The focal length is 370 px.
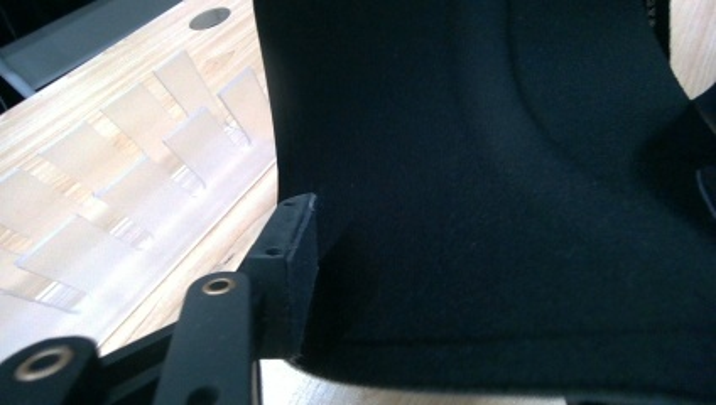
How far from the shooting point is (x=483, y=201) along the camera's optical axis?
99mm

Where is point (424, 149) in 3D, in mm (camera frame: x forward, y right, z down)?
(122, 22, -18)

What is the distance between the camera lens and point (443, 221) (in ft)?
0.367

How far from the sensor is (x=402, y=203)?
0.391ft

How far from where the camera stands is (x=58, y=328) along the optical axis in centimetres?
18.4

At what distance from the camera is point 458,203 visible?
4.42 inches

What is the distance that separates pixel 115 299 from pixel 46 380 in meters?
0.191

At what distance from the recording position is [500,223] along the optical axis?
9.8 centimetres

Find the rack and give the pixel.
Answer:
[142, 178]

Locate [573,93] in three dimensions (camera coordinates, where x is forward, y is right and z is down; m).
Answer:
(0.103, 0.061, -0.031)

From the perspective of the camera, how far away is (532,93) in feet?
0.396

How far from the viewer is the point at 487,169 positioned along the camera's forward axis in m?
0.093
